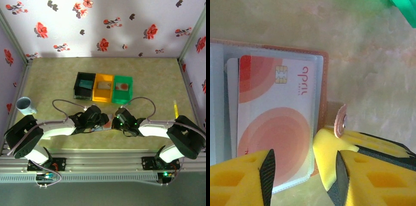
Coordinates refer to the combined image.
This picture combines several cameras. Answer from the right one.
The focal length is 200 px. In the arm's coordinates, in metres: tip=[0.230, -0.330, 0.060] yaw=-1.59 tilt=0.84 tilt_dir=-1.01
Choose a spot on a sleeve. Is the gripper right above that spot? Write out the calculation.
Sleeve: pixel (317, 111)
Going straight down, the gripper lands at: (265, 129)
Gap right in the picture ~ 0.048 m
Gap up in the picture ~ 0.005 m
Picture right, in the arm's axes = (cos(yaw), sin(yaw)) = (cos(-1.59), sin(-1.59)) = (-0.019, -1.000)
Picture up, in the arm's axes = (-sin(yaw), cos(yaw)) = (1.000, -0.019)
Move = gap right * picture right + gap up * picture up = 0.048 * (-0.019, -1.000) + 0.005 * (1.000, -0.019) = (0.004, -0.048) m
Target = tip + move = (0.230, -0.330) + (0.004, -0.048) = (0.234, -0.378) m
Distance to move = sqrt(0.004**2 + (-0.048)**2) = 0.048 m
Lined up (within 0.02 m)? 0.048 >= 0.02, so no
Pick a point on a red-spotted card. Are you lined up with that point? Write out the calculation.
Red-spotted card: pixel (273, 117)
Going straight down, the gripper lands at: (265, 129)
Gap right in the picture ~ 0.006 m
Gap up in the picture ~ 0.007 m
Picture right, in the arm's axes = (cos(yaw), sin(yaw)) = (cos(-1.59), sin(-1.59)) = (-0.019, -1.000)
Picture up, in the arm's axes = (-sin(yaw), cos(yaw)) = (1.000, -0.019)
Move = gap right * picture right + gap up * picture up = 0.006 * (-0.019, -1.000) + 0.007 * (1.000, -0.019) = (0.007, -0.006) m
Target = tip + move = (0.230, -0.330) + (0.007, -0.006) = (0.237, -0.336) m
Distance to move = sqrt(0.007**2 + (-0.006)**2) = 0.009 m
Lined up (within 0.02 m)? 0.009 < 0.02, so yes
